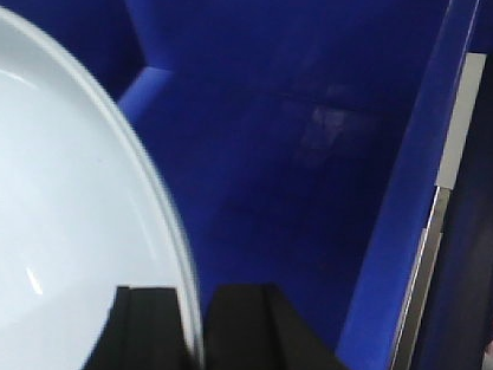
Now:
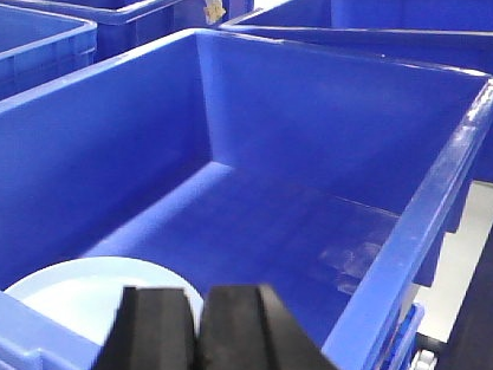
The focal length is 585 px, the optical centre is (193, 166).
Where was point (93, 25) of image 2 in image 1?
out of view
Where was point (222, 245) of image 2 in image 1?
[171, 185]
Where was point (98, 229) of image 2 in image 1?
hidden
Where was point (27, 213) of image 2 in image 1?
out of view
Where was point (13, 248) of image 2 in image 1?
out of view
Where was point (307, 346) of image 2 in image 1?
on the gripper
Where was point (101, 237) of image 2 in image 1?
hidden
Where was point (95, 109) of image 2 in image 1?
out of view
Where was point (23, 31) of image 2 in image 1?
out of view
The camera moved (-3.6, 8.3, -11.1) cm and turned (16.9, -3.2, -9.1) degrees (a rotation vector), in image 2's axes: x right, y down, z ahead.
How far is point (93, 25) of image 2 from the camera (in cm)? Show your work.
Same point in image 1: out of view, so can't triangulate
Estimated depth ~ 73.8 cm
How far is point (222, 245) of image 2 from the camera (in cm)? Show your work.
Same point in image 1: (171, 185)
Lens distortion: small
Without the rotation = (171, 185) rotated by (-16.9, 3.2, 9.1) degrees = (186, 363)
Disparity in y = 363 - 245 = 118 px
Pixels from centre = 363 - 166 = 197 px
Depth = (focal length * move down - pixels from centre * move ahead) / disparity = (585 * 8.3 - 197 * (-11.1)) / 118 = (4855.5 - (-2186.7)) / 118 = 7042.2 / 118 = 59.7 cm
